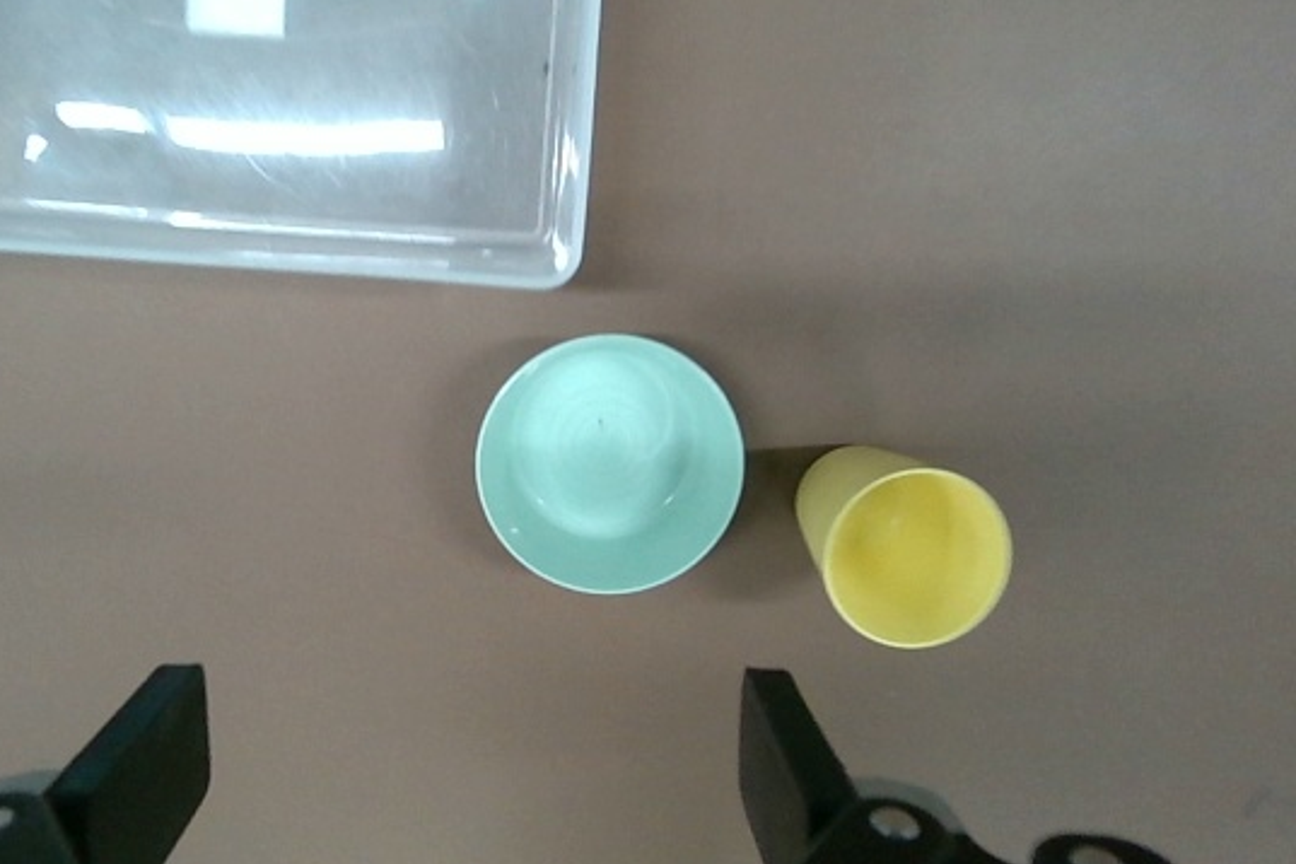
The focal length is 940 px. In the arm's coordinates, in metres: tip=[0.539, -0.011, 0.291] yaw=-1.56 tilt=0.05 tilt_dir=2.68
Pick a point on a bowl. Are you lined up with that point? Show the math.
Bowl: at (611, 466)
Spot straight below the gripper: (522, 424)
Offset right in the picture: about 0.043 m
Offset up in the picture: about -0.022 m
Picture right, in the arm's axes = (cos(yaw), sin(yaw)) = (cos(-1.56), sin(-1.56)) = (0.011, -1.000)
Picture up, in the arm's axes = (-sin(yaw), cos(yaw)) = (1.000, 0.011)
Move = offset right * picture right + offset up * picture up = 0.043 * (0.011, -1.000) + (-0.022) * (1.000, 0.011) = (-0.022, -0.043) m
New position = tip + move = (0.539, -0.011) + (-0.022, -0.043) = (0.517, -0.054) m
Length of the move = sqrt((-0.022)^2 + (-0.043)^2) = 0.048 m
Lined up (within 0.02 m)? 0.048 >= 0.02, so no
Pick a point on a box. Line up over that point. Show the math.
Box: at (587, 22)
Spot straight below the gripper: (522, 424)
Offset right in the picture: about 0.030 m
Offset up in the picture: about 0.166 m
Picture right, in the arm's axes = (cos(yaw), sin(yaw)) = (cos(-1.56), sin(-1.56)) = (0.011, -1.000)
Picture up, in the arm's axes = (-sin(yaw), cos(yaw)) = (1.000, 0.011)
Move = offset right * picture right + offset up * picture up = 0.030 * (0.011, -1.000) + 0.166 * (1.000, 0.011) = (0.166, -0.028) m
New position = tip + move = (0.539, -0.011) + (0.166, -0.028) = (0.705, -0.039) m
Length of the move = sqrt(0.166^2 + (-0.028)^2) = 0.168 m
Lined up to begin with (within 0.02 m)? 0.168 >= 0.02, so no
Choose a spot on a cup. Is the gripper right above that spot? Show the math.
Cup: at (908, 553)
Spot straight below the gripper: (522, 424)
Offset right in the picture: about 0.178 m
Offset up in the picture: about -0.059 m
Picture right, in the arm's axes = (cos(yaw), sin(yaw)) = (cos(-1.56), sin(-1.56)) = (0.011, -1.000)
Picture up, in the arm's axes = (-sin(yaw), cos(yaw)) = (1.000, 0.011)
Move = offset right * picture right + offset up * picture up = 0.178 * (0.011, -1.000) + (-0.059) * (1.000, 0.011) = (-0.057, -0.179) m
New position = tip + move = (0.539, -0.011) + (-0.057, -0.179) = (0.482, -0.190) m
Length of the move = sqrt((-0.057)^2 + (-0.179)^2) = 0.188 m
Lined up (within 0.02 m)? 0.188 >= 0.02, so no
